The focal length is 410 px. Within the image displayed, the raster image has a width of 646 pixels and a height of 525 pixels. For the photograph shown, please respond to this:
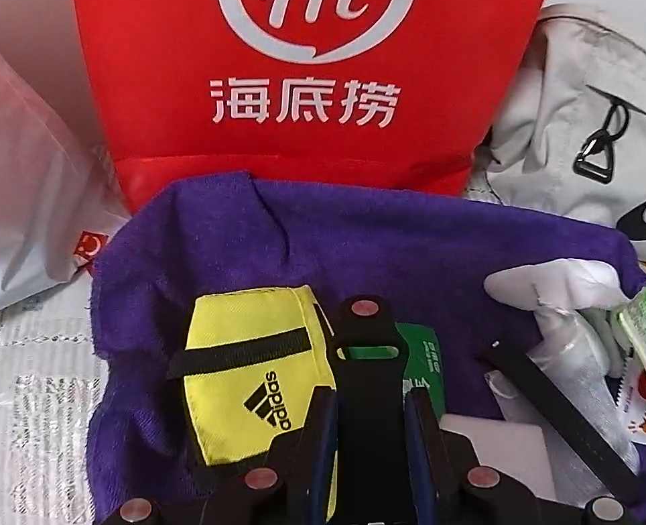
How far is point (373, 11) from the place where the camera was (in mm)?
160

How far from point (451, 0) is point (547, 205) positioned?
0.176m

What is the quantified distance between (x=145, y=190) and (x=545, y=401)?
0.875 feet

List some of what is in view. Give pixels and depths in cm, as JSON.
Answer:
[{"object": "black strap", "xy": [370, 366], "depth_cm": 12.9}, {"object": "yellow pouch", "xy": [242, 366], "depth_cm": 16.7}]

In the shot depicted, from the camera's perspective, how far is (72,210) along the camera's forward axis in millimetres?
217

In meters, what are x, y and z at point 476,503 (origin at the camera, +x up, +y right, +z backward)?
(-0.047, 0.029, -0.066)

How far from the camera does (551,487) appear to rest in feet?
0.431

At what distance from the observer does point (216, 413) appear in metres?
0.156

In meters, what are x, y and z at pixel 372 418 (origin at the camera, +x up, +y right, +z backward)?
(-0.047, 0.014, -0.117)

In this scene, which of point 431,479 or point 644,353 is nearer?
point 431,479

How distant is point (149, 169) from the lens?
0.743 feet

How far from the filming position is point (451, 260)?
25.9 cm

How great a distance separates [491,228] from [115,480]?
0.256 metres

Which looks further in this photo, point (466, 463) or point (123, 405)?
point (123, 405)

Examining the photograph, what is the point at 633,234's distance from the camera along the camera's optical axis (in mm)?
261

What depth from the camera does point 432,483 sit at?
0.242 feet

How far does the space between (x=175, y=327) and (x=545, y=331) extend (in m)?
0.209
